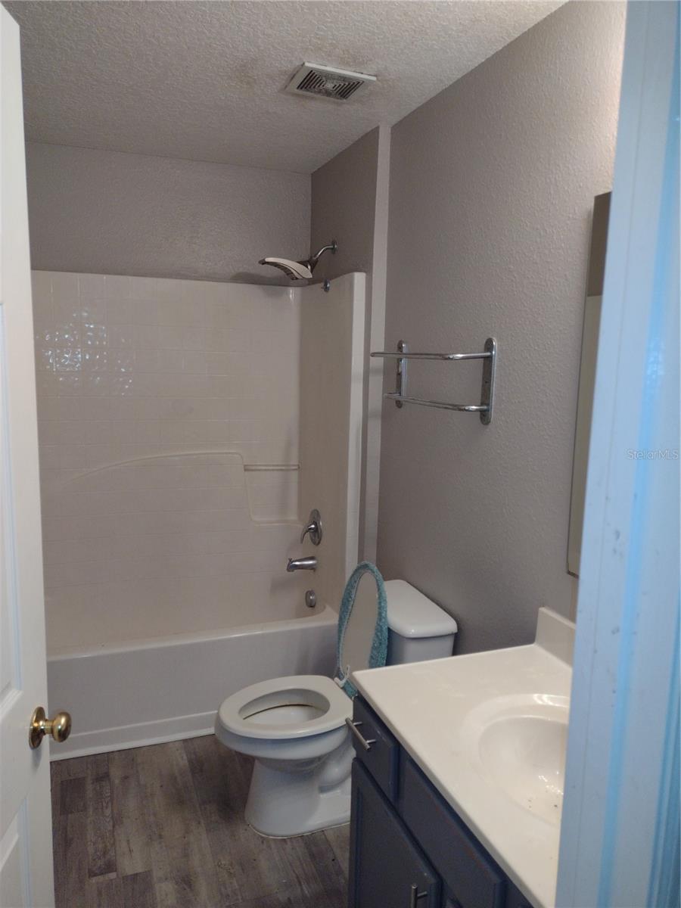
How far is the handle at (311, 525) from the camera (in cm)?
335.0
